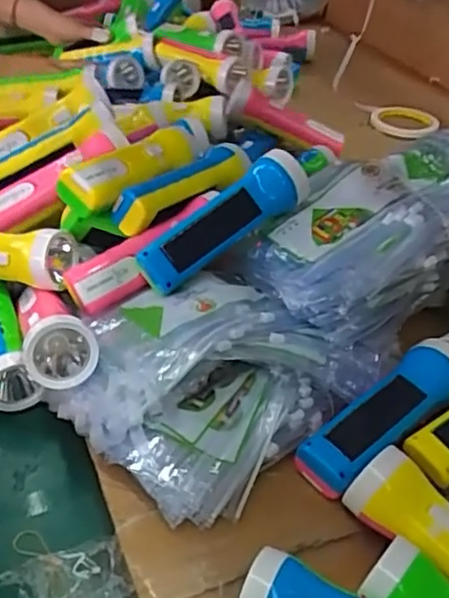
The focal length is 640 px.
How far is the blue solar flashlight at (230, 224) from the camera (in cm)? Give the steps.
Endpoints: (148, 283), (300, 165)
Real size ≈ 16.7 cm
Apparent size = √((300 − 148)² + (283 − 165)²) = 192 px
Distance = focal length × real size / apparent size = 640 × 16.7 / 192 = 55.7 cm
